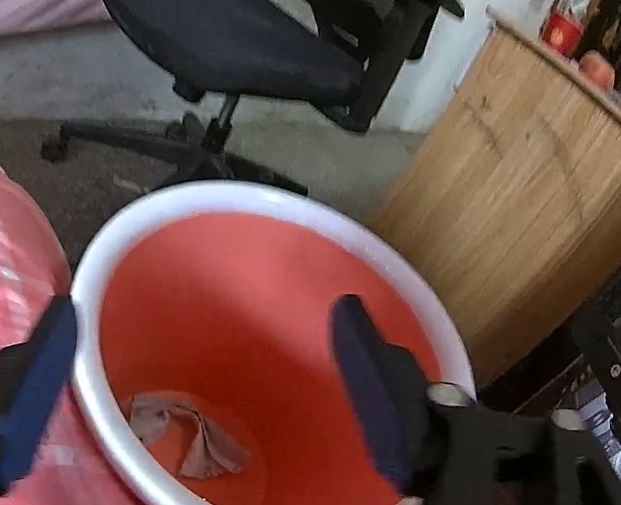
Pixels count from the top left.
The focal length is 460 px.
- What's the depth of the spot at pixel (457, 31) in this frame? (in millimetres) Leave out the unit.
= 1916
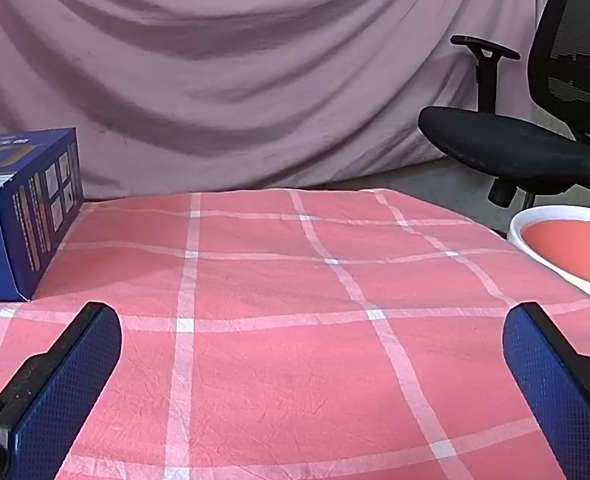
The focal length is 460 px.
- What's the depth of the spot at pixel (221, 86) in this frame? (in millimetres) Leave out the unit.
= 1109
